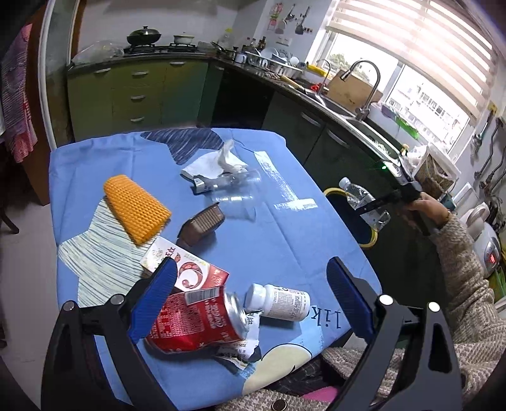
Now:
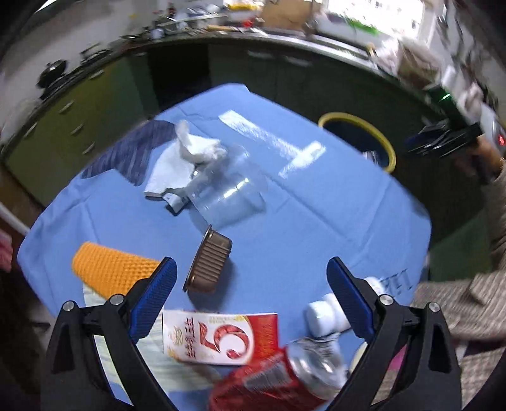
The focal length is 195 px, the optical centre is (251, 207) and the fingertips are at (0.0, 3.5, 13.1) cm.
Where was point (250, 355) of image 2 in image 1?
[197, 289]
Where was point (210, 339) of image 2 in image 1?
[178, 266]
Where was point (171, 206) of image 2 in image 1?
[196, 187]
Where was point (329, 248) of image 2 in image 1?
[285, 263]
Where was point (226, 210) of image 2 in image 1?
[229, 207]
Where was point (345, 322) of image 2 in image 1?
[270, 309]
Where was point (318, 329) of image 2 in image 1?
[249, 302]
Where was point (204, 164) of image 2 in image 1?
[230, 173]
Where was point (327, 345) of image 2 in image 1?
[250, 314]
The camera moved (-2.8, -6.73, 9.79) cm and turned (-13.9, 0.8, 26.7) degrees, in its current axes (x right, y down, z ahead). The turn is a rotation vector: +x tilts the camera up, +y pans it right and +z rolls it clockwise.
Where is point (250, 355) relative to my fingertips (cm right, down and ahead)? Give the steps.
Match in image 1: (197, 289)
Lens distortion: too large to triangulate
Depth ≈ 13.9 cm
Right of the camera ≈ 0.0 cm
Down from the camera ≈ 13.4 cm
Offset = (right, down, depth) - fingertips = (0.0, 13.4, 13.9) - (0.0, 3.5, 13.1) = (0.0, 9.9, 0.8) cm
Between the fingers? no
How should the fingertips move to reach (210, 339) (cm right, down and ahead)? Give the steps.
Match in image 1: (178, 266)
Lens distortion: too large to triangulate
Depth ≈ 14.7 cm
Right of the camera ≈ -3.8 cm
Down from the camera ≈ 12.2 cm
Offset = (right, down, depth) - fingertips = (-3.8, 12.2, 14.7) - (0.0, 3.5, 13.1) = (-3.8, 8.7, 1.6) cm
Between the fingers? no
